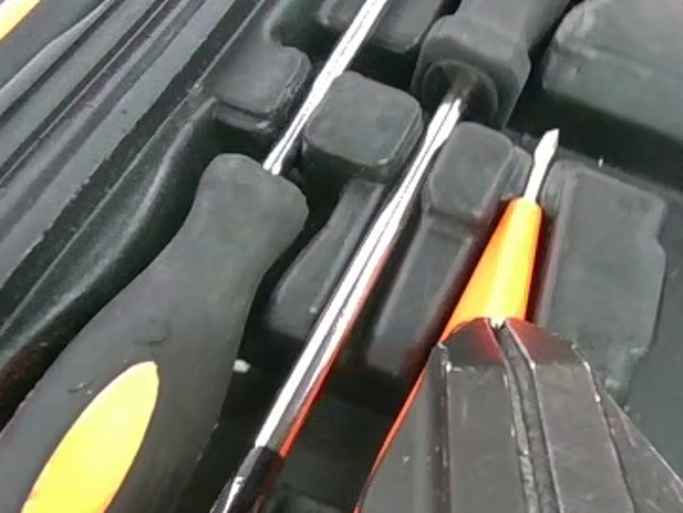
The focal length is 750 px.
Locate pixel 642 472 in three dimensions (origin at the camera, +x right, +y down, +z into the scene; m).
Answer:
(0.026, 0.019, 0.062)

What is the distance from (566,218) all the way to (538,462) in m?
0.068

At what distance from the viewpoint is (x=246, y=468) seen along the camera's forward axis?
0.098 metres

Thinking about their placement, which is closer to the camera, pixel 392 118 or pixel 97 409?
pixel 97 409

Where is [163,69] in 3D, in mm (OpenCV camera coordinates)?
(-28, -30, 128)

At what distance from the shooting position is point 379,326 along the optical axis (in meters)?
0.115

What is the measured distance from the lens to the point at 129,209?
11.8 centimetres

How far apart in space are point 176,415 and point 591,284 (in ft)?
0.215

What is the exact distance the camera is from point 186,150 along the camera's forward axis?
127mm

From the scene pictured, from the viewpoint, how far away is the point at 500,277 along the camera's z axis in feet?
0.377

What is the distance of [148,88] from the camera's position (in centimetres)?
12.5

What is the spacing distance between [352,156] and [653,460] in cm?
7.8

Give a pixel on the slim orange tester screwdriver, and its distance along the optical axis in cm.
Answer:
(492,279), 11.6 cm

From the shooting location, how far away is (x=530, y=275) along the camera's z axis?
0.389 ft

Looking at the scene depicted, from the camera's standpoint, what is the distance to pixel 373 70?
0.521 ft

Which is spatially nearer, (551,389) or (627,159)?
(551,389)

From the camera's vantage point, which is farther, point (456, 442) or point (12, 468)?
point (12, 468)

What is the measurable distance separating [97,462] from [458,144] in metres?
0.076
